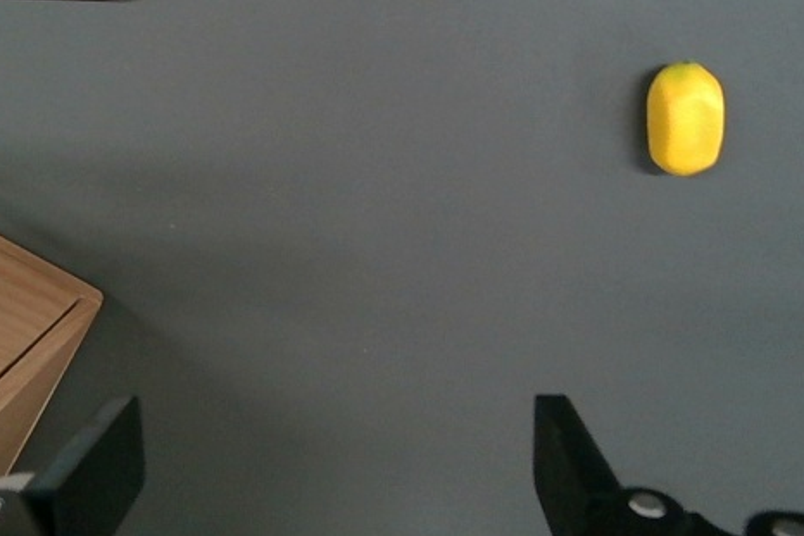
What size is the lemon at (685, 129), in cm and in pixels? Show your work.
True size ≈ 7.9 cm
Edges: (685, 62), (685, 174)
Size in pixels = 174 − 62 = 112 px
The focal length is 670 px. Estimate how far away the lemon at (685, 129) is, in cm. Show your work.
Depth = focal length × true size ÷ size in pixels = 670 × 7.9 ÷ 112 = 47.3 cm
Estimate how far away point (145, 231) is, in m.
0.533
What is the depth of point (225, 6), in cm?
48.2
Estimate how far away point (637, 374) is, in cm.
56.5
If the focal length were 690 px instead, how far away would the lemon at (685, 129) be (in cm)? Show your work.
Depth = focal length × true size ÷ size in pixels = 690 × 7.9 ÷ 112 = 48.7 cm
